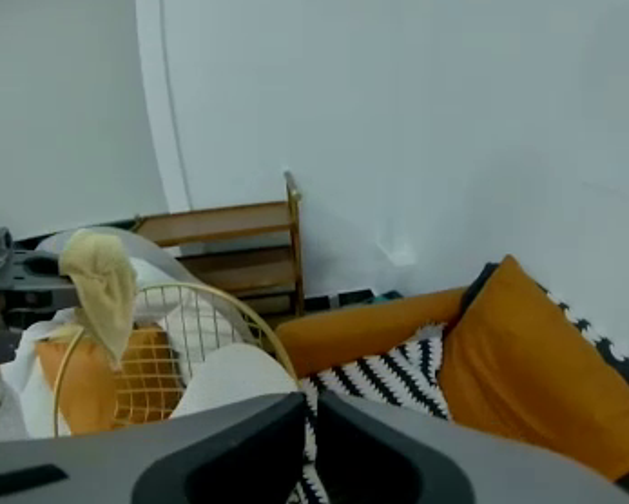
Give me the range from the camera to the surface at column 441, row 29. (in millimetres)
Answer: Estimated at 801 millimetres.
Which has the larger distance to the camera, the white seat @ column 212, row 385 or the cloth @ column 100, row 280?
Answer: The white seat is farther.
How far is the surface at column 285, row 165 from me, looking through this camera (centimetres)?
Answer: Somewhere near 120.7 centimetres.
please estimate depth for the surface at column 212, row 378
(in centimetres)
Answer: I'd say 51.3 centimetres.
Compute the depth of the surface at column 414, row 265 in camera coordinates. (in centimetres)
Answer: About 128.8 centimetres.
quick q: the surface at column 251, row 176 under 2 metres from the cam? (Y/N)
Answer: Y
